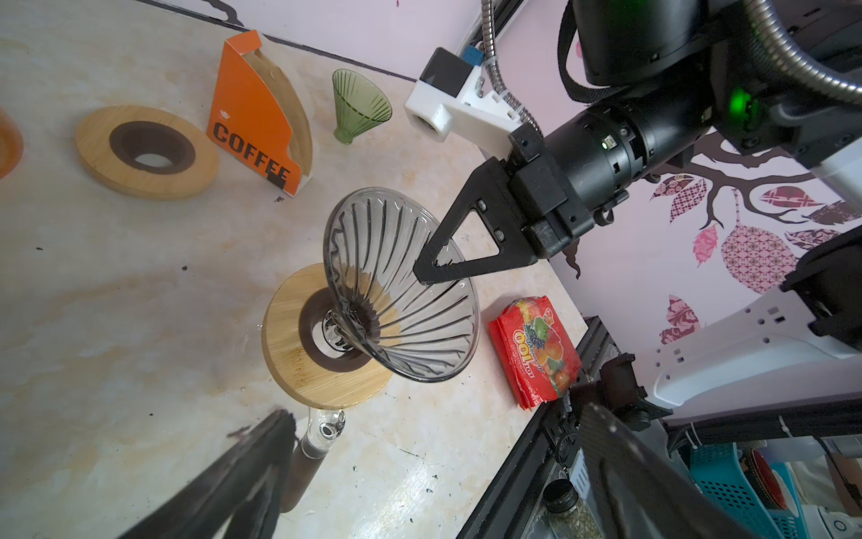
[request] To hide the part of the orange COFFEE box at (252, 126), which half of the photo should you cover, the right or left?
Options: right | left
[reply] left
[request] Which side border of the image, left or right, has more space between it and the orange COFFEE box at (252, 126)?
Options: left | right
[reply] right
